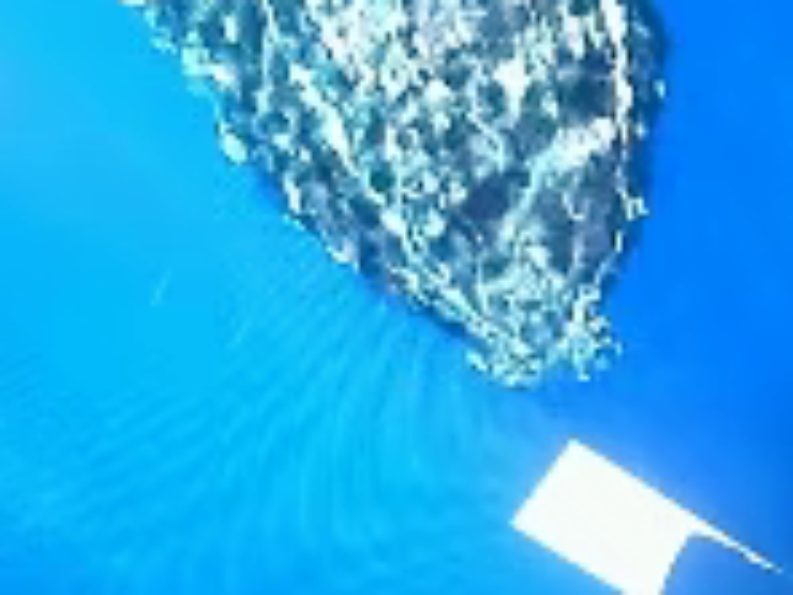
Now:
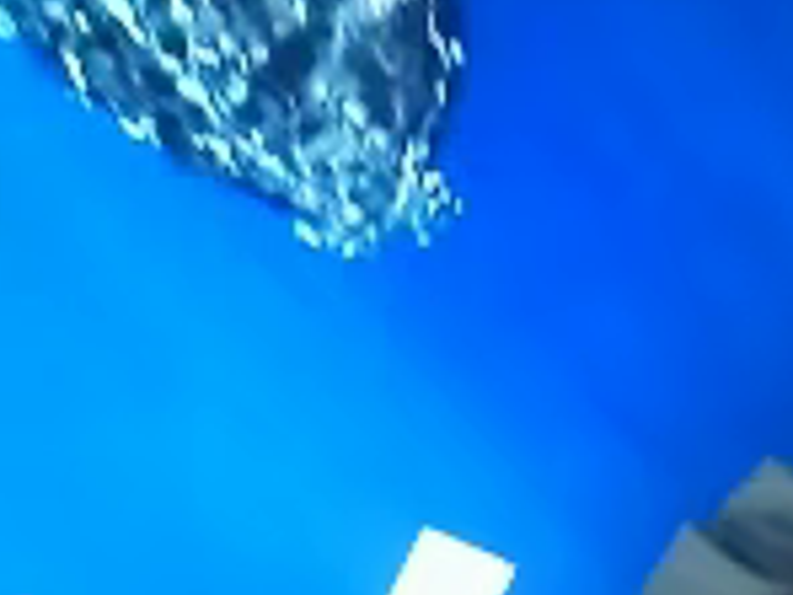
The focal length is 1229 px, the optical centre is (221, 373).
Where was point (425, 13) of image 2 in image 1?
[616, 166]
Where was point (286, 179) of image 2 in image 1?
[466, 311]
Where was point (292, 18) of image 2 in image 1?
[492, 163]
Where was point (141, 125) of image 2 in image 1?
[345, 252]
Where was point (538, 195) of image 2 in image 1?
[698, 344]
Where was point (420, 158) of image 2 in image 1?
[590, 301]
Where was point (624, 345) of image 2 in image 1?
[755, 484]
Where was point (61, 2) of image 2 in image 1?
[288, 134]
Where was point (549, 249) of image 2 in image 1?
[699, 392]
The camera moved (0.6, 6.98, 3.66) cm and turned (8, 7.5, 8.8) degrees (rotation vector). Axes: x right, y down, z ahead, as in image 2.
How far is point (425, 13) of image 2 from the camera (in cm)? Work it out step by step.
Match in image 1: (616, 166)
Lens distortion: small
Without the rotation = (616, 166) rotated by (-8, -7.5, -8.8) degrees = (419, 300)
Disparity in y = 300 - 13 = 287 px
Pixels from centre = 300 - 373 = -73 px
Depth = (focal length × move down - pixels from centre × move ahead) / disparity = (1229 × 6.98 - (-73) × 3.66) / 287 = (8578.42 - (-267.18)) / 287 = 8845.6 / 287 = 30.8 cm
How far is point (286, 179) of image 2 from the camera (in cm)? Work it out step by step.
Match in image 1: (466, 311)
Lens distortion: small
Without the rotation = (466, 311) rotated by (-8, -7.5, -8.8) degrees = (304, 458)
Disparity in y = 458 - 179 = 279 px
Pixels from centre = 458 - 373 = 85 px
Depth = (focal length × move down - pixels from centre × move ahead) / disparity = (1229 × 6.98 - 85 × 3.66) / 279 = (8578.42 - 311.1) / 279 = 8267.32 / 279 = 29.6 cm
